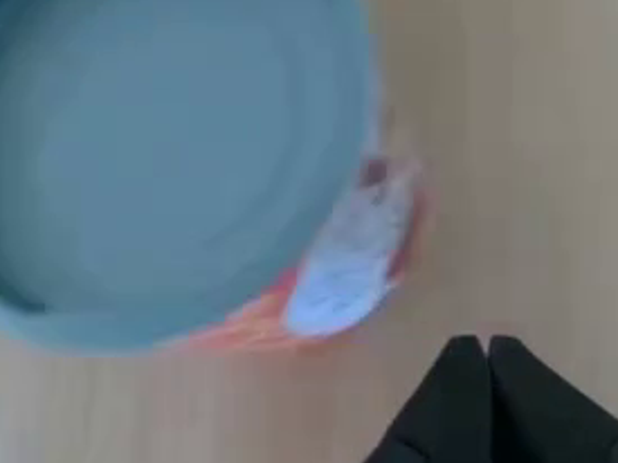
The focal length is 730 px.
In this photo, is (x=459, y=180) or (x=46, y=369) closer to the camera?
(x=46, y=369)

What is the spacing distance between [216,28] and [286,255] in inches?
1.49

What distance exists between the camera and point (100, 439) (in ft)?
0.472

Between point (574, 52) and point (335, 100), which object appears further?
point (574, 52)

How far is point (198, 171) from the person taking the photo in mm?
113

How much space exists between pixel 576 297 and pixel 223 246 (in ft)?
0.630

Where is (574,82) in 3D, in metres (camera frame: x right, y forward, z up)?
(0.105, 0.278, 0.059)

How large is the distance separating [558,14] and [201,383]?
22.1 cm

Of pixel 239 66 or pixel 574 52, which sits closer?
pixel 239 66

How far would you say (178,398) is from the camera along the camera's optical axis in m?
0.141

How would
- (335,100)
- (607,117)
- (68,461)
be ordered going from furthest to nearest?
(607,117)
(68,461)
(335,100)

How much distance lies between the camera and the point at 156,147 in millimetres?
115

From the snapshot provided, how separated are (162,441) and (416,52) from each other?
0.680 feet

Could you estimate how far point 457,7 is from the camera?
0.297 m

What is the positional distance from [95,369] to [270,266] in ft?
0.193

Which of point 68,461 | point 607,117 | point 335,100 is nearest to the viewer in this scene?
point 335,100

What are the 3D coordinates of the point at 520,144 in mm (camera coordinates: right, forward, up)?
(83, 280, 34)

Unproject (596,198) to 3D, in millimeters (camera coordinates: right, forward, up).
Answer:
(110, 268, 13)

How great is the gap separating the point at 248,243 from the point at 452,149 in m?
0.194

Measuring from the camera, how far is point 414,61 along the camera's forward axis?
298mm

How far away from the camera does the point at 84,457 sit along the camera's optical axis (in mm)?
144

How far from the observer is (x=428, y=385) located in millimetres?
85

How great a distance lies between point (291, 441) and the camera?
135 mm
